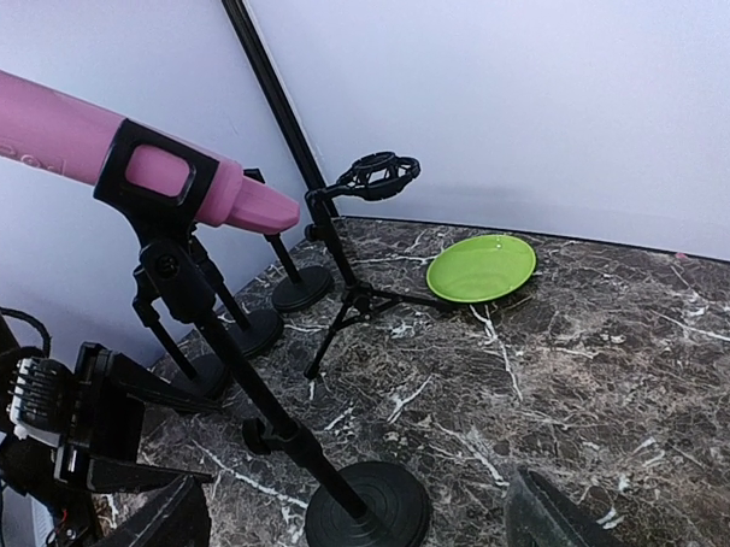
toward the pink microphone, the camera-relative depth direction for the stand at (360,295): closer
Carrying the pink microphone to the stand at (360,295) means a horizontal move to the right in the frame.
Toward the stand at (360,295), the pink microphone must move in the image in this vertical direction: down.
